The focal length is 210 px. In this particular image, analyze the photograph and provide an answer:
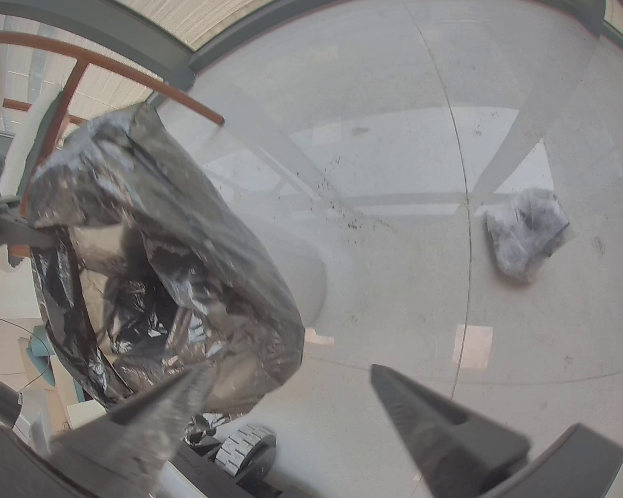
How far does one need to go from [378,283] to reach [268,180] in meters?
0.27

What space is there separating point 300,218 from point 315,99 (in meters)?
0.24

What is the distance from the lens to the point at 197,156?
0.52 meters

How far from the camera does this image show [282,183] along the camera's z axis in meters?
0.38

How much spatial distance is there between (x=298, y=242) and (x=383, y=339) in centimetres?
20.4

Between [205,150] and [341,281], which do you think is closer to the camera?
[341,281]

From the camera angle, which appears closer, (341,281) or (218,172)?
(341,281)

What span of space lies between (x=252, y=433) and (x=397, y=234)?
43.5 cm

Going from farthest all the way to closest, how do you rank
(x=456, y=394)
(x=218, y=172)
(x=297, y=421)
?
(x=218, y=172)
(x=297, y=421)
(x=456, y=394)

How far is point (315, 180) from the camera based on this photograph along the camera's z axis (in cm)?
34.7

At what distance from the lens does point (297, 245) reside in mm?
357

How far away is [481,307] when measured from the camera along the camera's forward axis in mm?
228

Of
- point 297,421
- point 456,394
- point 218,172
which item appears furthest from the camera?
point 218,172

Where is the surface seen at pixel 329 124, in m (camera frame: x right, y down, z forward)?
(0.034, -0.219, 0.342)

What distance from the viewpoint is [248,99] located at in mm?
441

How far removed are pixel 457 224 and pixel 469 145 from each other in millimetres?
119

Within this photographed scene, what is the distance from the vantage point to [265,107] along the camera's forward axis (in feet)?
1.35

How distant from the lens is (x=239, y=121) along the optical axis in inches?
17.57

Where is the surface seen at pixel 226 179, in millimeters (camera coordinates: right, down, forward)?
(-194, -163, 448)

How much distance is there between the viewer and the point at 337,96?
33.8cm

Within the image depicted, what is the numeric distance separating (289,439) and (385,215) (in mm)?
454

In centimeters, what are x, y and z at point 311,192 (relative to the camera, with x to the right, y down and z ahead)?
(0.1, -9.5, 34.9)
